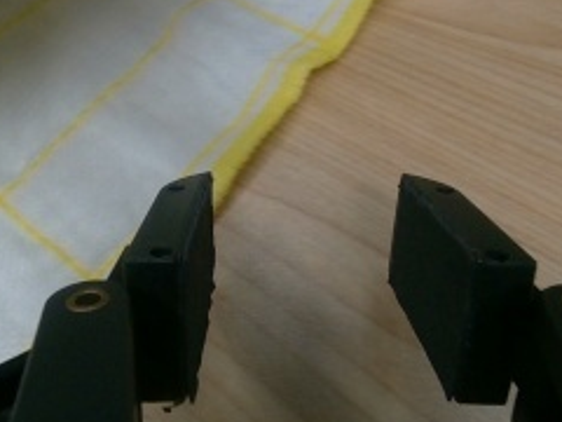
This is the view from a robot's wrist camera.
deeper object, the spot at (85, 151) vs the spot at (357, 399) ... the spot at (85, 151)
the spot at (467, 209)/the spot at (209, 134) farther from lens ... the spot at (209, 134)
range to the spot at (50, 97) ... 0.142 meters
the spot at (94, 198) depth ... 0.127 meters
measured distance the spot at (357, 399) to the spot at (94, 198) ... 0.078 meters
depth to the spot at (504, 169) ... 0.135 meters
